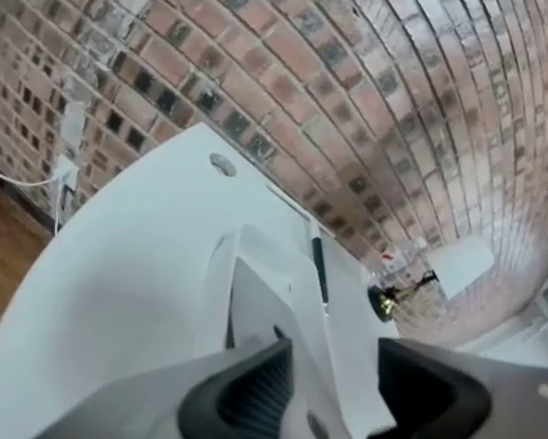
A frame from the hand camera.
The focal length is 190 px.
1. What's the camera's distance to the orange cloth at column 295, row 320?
This image doesn't seem to have an orange cloth in it.
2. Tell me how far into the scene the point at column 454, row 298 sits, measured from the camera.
77.7 cm
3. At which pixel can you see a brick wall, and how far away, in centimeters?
column 357, row 76, 31.9 cm
